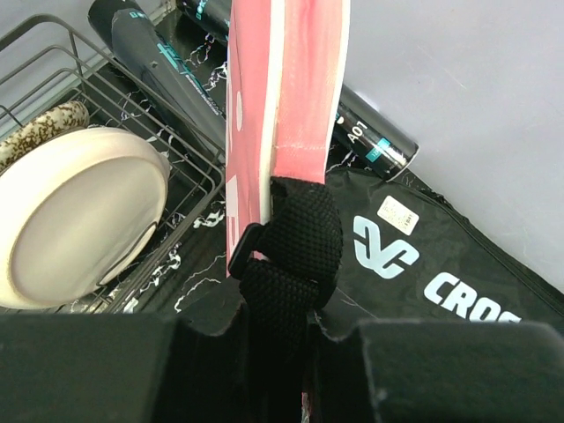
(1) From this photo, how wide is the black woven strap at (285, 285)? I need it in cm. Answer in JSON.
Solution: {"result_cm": 3.0}
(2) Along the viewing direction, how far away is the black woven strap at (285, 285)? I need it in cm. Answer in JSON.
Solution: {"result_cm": 9.0}
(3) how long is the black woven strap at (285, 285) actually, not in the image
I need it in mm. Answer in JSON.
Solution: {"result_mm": 43}
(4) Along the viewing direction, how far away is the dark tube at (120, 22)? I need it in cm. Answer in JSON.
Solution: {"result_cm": 41.0}
